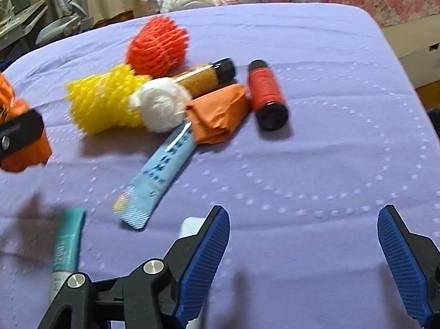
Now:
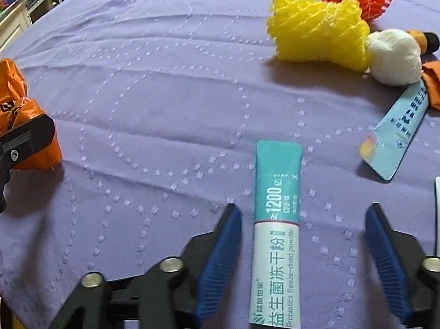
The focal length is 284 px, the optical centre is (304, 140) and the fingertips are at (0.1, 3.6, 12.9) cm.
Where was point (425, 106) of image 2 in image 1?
[189, 146]
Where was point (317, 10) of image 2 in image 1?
[93, 86]
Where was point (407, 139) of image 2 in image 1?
[160, 186]
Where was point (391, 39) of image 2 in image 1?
[140, 94]
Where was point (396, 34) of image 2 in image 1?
[146, 87]
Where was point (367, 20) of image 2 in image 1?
[161, 71]
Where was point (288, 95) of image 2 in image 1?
[87, 166]
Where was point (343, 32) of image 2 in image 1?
[109, 100]
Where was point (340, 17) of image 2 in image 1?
[107, 87]
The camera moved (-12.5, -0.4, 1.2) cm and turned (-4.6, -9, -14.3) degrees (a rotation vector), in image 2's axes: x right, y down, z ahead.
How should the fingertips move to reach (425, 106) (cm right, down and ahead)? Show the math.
Match in image 1: (189, 146)
Lens distortion: too large to triangulate
Depth by eye ~ 17.4 cm
Right of the camera ~ 7.9 cm
Down from the camera ~ -2.2 cm
Offset = (right, down, depth) - fingertips = (7.9, -2.2, 17.4) - (0.1, 3.6, 12.9) = (7.8, -5.8, 4.5) cm
Is that point where the fingertips would close? no
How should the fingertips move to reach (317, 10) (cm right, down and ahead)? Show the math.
Match in image 1: (93, 86)
Lens distortion: too large to triangulate
Depth by eye ~ 17.6 cm
Right of the camera ~ 0.8 cm
Down from the camera ~ -8.7 cm
Offset = (right, down, depth) - fingertips = (0.8, -8.7, 17.6) - (0.1, 3.6, 12.9) = (0.7, -12.3, 4.7) cm
Is that point where the fingertips would close? no
